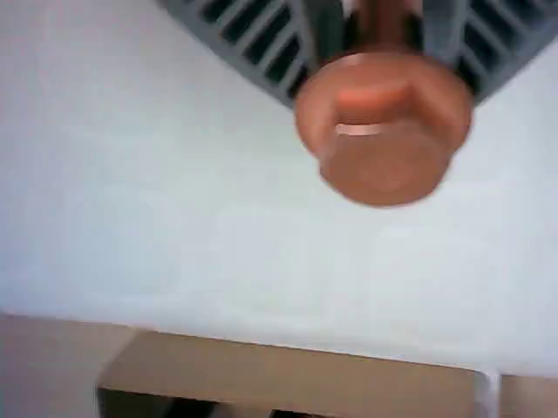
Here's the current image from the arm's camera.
Could you estimate how far the surface at (143,320) is from the camera? Measure in millimeters.
Answer: About 291 millimeters.
At what distance from the camera does the surface at (490,230) appear? Measure in millimeters.
Answer: It's roughly 348 millimeters from the lens.
camera to the surface at (76,31) distance pls
Measure in millimeters.
Answer: I'd say 332 millimeters.
Distance of the surface at (3,308) relative to the surface at (103,47)? Measure in millimeters.
Answer: About 222 millimeters apart.
How much farther off is the surface at (26,33) than the surface at (3,308)? Measure in millimeters.
Answer: by 43 millimeters
Can you tell how far the surface at (103,47) is from the camera? Measure in millimeters.
Answer: I'd estimate 338 millimeters.
Could you estimate how far the surface at (328,212) is from the camera? Measure in millimeters.
Answer: Maybe 345 millimeters.
